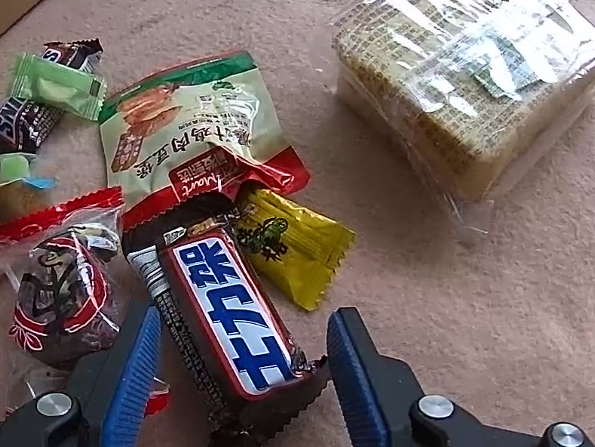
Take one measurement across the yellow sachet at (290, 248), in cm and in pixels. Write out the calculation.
Actual size ≈ 3.6 cm
Endpoints: (235, 218), (334, 273)
Apparent size = √((334 − 235)² + (273 − 218)²) = 113 px
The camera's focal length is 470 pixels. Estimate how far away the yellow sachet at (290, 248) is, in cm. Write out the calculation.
Distance from the camera = focal length × actual size ÷ apparent size = 470 × 3.6 ÷ 113 = 15.0 cm
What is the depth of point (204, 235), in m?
0.13
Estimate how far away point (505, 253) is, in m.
0.14
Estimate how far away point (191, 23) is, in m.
0.24
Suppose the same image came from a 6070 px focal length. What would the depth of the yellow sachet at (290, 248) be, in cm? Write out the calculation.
Distance from the camera = focal length × actual size ÷ apparent size = 6070 × 3.6 ÷ 113 = 193.4 cm
